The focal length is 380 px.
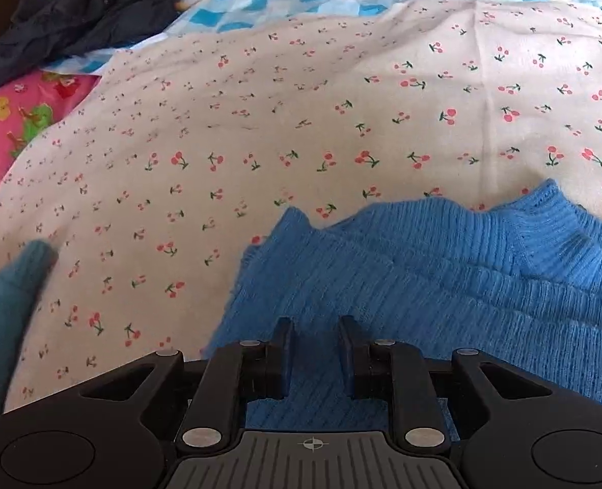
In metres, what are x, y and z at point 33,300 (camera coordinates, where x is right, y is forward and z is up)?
(-0.236, 0.271, -0.051)

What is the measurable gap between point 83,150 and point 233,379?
0.428 meters

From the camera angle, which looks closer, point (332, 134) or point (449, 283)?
point (449, 283)

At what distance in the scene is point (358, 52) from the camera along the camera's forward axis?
33.6 centimetres

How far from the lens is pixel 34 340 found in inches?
9.78

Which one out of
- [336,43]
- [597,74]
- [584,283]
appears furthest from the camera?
[336,43]

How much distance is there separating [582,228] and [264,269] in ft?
0.538

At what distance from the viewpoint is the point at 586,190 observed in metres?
0.179

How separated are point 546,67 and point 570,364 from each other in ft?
0.819

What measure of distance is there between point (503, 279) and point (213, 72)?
1.290 ft

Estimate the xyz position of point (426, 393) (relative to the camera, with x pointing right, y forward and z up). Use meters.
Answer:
(0.025, 0.069, -0.030)

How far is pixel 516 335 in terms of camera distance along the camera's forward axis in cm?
12.2

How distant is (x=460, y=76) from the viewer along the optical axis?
10.29 inches

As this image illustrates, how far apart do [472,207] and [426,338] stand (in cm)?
10.4

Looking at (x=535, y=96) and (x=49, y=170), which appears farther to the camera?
(x=49, y=170)

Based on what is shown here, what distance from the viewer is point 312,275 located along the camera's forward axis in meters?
0.161

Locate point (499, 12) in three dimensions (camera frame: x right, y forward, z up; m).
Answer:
(0.194, 0.284, 0.228)

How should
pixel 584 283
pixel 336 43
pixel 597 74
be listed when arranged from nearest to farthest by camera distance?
1. pixel 584 283
2. pixel 597 74
3. pixel 336 43

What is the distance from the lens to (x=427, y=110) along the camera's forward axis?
25.2 centimetres

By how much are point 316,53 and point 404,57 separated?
131 mm

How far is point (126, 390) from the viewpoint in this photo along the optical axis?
0.246ft

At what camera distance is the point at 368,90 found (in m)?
0.279

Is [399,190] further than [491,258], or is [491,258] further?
[399,190]
